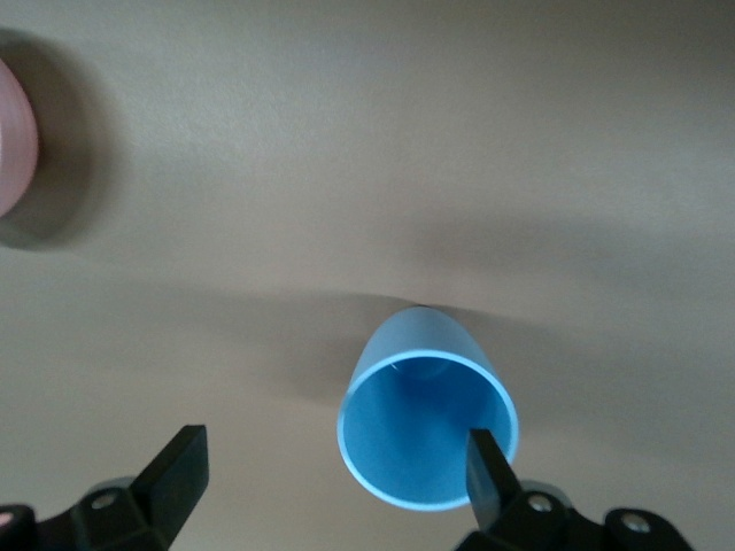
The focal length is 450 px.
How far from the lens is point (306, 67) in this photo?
0.851 ft

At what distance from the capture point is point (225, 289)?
0.966 feet

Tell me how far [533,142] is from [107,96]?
0.260 meters

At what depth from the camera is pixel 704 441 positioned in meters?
0.296

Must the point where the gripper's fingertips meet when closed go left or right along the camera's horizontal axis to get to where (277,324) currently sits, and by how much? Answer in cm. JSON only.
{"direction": "left", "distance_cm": 5.1}

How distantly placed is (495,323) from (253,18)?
235 millimetres

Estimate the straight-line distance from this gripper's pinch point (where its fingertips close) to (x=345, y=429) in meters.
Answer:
0.032

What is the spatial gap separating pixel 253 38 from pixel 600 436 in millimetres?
338

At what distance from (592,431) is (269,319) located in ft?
0.759

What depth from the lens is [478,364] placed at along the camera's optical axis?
0.183 metres

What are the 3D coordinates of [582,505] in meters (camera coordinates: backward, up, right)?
(-0.314, -0.163, 0.151)

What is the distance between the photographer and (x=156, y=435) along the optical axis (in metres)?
0.324

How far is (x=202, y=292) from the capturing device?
11.65 inches

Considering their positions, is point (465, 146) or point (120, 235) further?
point (120, 235)

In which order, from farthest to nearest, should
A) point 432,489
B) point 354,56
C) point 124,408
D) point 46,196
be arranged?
point 124,408, point 46,196, point 354,56, point 432,489

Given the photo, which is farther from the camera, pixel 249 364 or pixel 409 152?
pixel 249 364

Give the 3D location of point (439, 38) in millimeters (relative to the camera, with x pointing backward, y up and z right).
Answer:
(-251, 136, 39)

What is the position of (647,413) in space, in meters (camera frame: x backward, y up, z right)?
(-0.294, -0.091, 0.185)

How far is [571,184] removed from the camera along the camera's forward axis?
0.264 meters

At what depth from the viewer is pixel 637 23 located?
0.243 m

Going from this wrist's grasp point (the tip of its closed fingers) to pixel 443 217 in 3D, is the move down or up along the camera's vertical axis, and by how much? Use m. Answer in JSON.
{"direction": "up", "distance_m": 0.097}

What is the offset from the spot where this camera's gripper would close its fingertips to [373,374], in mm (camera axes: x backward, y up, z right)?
(-113, -1, 13)

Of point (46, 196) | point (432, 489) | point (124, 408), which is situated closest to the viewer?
point (432, 489)

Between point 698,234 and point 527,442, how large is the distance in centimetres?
17.1

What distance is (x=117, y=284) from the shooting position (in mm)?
299

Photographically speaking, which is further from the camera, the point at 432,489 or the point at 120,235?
the point at 120,235

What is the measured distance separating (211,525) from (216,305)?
0.178 m
